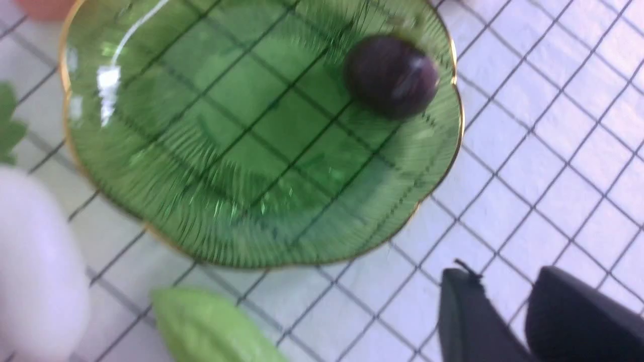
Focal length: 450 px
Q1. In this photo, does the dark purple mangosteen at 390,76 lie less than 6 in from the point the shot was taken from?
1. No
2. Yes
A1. 1

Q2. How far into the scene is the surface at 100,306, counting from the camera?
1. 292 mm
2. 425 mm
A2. 1

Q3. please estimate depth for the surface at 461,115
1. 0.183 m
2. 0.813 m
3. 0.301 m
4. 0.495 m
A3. 3

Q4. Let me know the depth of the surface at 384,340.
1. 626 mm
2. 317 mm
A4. 2

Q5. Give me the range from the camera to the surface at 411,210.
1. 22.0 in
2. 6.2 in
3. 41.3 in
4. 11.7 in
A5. 4

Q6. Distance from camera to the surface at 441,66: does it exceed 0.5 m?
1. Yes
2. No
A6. 2

